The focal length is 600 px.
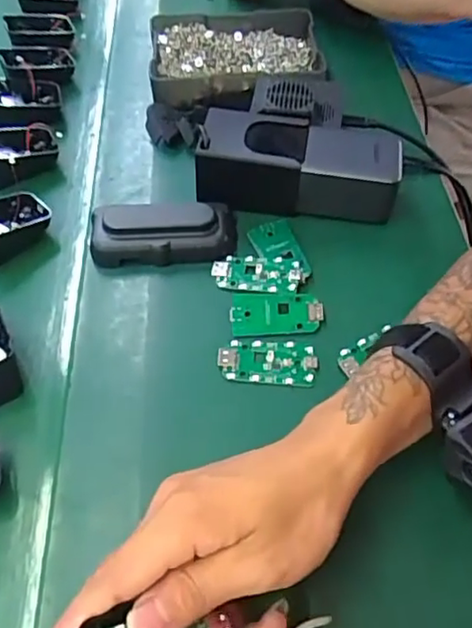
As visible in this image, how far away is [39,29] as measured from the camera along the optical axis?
25.12 inches

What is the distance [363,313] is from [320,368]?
0.055 meters

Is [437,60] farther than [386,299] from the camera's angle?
Yes

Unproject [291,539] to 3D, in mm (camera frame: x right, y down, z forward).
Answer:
(24, 98, 271)

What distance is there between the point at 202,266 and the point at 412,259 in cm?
16.1

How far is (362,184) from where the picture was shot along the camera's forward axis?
0.449 meters

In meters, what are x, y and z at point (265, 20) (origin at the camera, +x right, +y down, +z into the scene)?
(0.031, -0.303, 0.605)

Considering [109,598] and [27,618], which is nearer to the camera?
[109,598]

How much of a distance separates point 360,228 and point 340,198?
33 millimetres

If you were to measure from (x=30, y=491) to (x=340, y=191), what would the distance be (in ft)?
0.976

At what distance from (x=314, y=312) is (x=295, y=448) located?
0.138 meters

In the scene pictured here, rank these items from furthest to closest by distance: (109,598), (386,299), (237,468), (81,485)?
(386,299) > (81,485) > (237,468) > (109,598)

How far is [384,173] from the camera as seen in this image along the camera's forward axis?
0.442 metres

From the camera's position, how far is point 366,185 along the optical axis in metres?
0.450

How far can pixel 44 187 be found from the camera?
1.730ft

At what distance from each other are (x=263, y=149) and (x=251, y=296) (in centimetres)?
11.5

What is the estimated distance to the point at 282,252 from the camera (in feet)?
1.501

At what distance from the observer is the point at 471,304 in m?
0.352

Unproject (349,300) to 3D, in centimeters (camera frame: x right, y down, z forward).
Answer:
(8.1, -1.0, 43.0)

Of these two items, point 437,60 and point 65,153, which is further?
point 437,60

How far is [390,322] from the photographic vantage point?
1.381 feet

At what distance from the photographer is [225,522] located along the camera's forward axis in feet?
0.879

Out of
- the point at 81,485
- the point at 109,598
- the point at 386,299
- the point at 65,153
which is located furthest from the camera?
the point at 65,153
